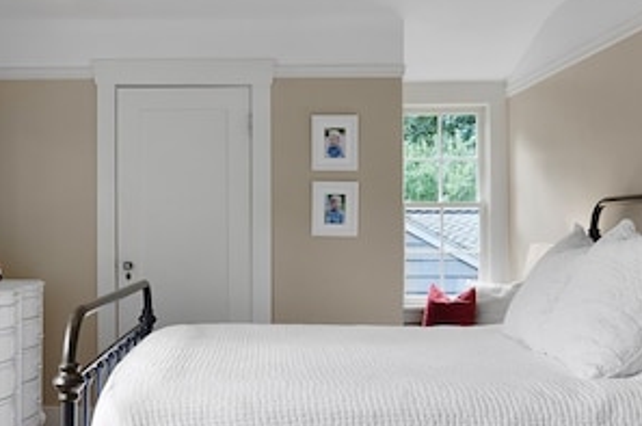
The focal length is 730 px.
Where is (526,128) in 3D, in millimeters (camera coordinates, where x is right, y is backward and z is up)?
(1309, -4881, 539)

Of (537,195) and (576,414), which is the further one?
(537,195)

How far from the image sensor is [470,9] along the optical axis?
13.3 feet

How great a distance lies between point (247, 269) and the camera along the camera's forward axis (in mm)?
4126

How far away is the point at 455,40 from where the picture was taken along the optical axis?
4.54 m

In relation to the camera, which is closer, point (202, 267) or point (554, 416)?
point (554, 416)

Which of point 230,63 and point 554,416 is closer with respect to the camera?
point 554,416

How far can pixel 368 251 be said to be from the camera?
4.18 meters

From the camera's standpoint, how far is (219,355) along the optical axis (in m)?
2.28

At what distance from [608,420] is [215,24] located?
3027mm

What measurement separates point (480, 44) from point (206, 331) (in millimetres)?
2767

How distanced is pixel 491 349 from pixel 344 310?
1.69 m

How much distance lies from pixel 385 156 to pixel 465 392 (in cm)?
234

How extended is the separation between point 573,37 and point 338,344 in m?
2.35

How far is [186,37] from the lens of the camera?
414 cm

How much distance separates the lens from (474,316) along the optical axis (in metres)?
4.47

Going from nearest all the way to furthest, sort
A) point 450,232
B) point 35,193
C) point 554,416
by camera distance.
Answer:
1. point 554,416
2. point 35,193
3. point 450,232

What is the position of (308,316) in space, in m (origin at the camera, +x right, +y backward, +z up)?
(-0.08, -4.15, -0.59)

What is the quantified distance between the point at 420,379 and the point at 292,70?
2.52 metres

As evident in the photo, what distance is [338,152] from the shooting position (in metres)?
4.18

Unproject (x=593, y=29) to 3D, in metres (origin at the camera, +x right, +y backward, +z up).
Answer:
(1.32, -3.74, 0.89)

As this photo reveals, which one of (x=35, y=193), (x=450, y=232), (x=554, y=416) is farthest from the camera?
(x=450, y=232)

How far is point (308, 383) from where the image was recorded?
2.01 m
